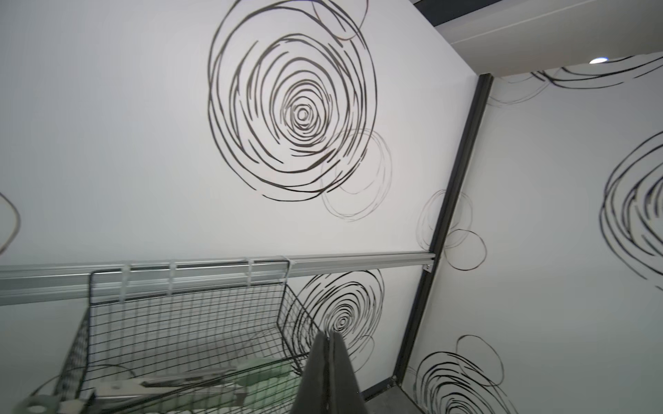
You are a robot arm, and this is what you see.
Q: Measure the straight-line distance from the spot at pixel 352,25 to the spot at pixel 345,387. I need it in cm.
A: About 48.9 centimeters.
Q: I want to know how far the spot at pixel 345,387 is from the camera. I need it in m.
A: About 0.064 meters.
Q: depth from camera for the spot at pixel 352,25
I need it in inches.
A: About 15.9 inches.
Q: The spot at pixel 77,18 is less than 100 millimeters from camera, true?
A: No.
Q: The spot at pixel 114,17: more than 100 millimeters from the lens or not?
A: Yes.
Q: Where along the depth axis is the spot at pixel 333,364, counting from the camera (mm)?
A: About 74 millimeters.
